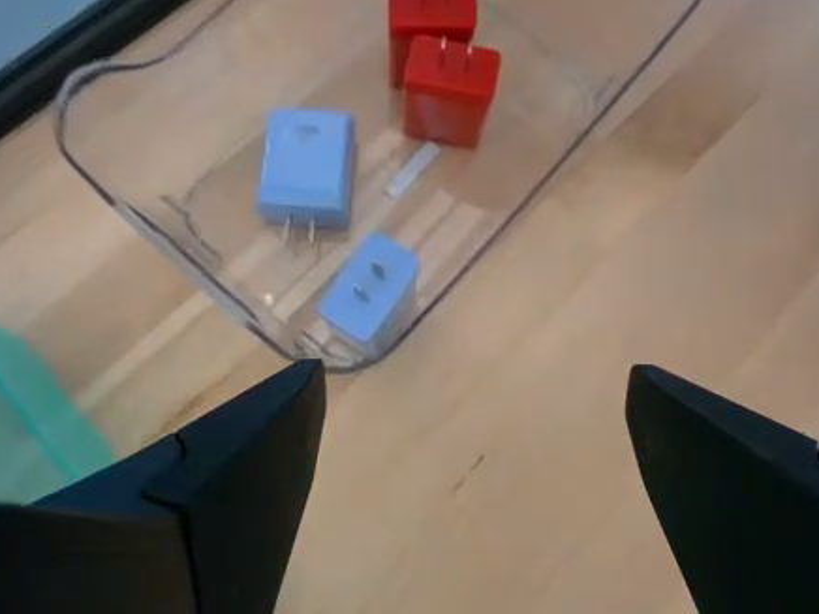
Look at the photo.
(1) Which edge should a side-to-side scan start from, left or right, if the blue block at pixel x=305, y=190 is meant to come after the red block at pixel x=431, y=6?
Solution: right
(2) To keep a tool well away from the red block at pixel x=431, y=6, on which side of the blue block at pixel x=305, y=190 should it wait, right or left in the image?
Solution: left
